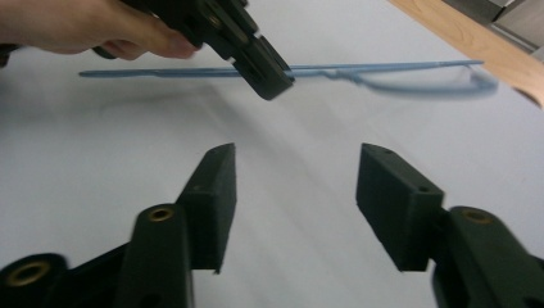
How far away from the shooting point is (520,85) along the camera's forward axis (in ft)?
1.049

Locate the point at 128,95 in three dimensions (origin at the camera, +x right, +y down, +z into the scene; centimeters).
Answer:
(-14.2, -5.9, 27.7)

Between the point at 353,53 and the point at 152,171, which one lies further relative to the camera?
the point at 353,53

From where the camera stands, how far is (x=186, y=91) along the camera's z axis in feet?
0.921

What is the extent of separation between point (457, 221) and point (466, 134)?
9.50 inches

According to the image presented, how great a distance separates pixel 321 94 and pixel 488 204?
0.172m

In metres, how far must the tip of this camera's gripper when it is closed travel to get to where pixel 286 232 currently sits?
0.115

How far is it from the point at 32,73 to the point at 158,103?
142mm

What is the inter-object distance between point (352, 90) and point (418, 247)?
0.231m

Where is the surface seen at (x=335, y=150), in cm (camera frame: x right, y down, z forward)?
(5.8, -0.4, 25.0)

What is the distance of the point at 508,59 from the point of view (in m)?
0.340

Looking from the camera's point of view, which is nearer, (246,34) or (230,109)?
(246,34)

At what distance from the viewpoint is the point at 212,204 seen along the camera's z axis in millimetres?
75

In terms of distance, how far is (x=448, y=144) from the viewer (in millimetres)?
254

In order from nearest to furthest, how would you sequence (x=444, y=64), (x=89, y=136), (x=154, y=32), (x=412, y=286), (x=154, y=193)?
(x=154, y=32), (x=412, y=286), (x=154, y=193), (x=89, y=136), (x=444, y=64)

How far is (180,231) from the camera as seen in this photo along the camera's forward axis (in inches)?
2.52

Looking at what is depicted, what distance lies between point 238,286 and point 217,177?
0.143 meters

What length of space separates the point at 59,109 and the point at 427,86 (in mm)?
370

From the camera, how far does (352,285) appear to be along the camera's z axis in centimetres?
19.7

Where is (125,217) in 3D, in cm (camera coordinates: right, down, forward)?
(-11.5, 5.0, 21.9)

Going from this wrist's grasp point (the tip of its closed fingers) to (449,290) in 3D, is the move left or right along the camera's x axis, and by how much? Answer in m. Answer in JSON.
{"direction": "right", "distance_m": 0.034}

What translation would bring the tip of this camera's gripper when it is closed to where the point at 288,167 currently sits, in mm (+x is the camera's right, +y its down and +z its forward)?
(6, 3, 130)

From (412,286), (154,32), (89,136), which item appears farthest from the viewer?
(89,136)

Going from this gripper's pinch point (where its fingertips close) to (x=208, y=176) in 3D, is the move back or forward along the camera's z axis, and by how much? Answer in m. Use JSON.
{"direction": "back", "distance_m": 0.030}

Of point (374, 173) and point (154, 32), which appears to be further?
point (154, 32)

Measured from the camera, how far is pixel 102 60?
298mm

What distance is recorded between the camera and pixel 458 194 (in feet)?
0.758
